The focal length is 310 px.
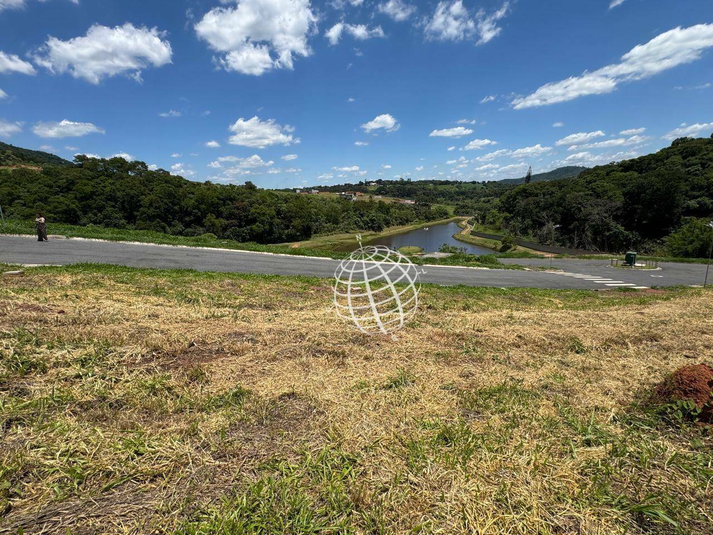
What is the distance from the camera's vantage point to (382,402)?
13.5ft

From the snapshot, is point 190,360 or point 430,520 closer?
point 430,520

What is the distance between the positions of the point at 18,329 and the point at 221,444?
4.76m

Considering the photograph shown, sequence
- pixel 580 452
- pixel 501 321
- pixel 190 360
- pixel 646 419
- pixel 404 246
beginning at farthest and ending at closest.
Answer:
pixel 404 246
pixel 501 321
pixel 190 360
pixel 646 419
pixel 580 452

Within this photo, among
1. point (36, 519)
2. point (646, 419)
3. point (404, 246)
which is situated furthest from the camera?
point (404, 246)

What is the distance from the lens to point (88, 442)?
121 inches

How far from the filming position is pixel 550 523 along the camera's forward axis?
8.13ft

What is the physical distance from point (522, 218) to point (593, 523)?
85466 mm

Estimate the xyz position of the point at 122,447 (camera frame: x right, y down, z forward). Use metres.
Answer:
(-2.30, 1.77, 3.02)

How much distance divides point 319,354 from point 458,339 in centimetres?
322

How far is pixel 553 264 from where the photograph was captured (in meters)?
31.9

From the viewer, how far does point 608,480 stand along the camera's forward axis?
114 inches

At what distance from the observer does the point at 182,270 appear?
542 inches

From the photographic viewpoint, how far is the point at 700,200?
164 ft

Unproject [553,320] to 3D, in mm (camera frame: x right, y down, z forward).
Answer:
(5807, 1569, 9055)

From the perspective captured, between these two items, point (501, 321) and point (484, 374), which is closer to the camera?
point (484, 374)

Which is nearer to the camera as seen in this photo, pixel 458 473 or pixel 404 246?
pixel 458 473

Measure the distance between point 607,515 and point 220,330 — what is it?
632 centimetres

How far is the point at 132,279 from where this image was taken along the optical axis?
1032 centimetres

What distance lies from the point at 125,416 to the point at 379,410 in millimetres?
2973

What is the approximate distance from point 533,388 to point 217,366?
494 centimetres

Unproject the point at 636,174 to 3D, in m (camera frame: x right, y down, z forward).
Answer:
(59.89, -19.80, 65.56)

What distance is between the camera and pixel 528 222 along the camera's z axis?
236ft
